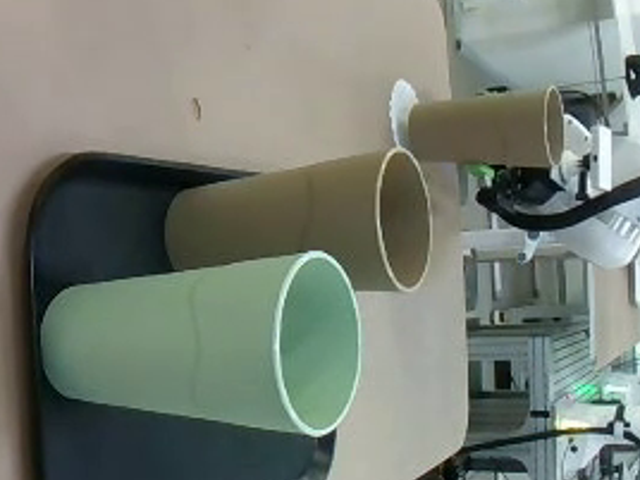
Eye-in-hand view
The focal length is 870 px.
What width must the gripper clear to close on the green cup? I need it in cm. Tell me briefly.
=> Around 7.1 centimetres across.
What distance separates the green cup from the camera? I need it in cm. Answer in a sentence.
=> I'd say 37.8 centimetres.
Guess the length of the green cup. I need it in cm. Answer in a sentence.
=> I'd put the green cup at 16.9 centimetres.
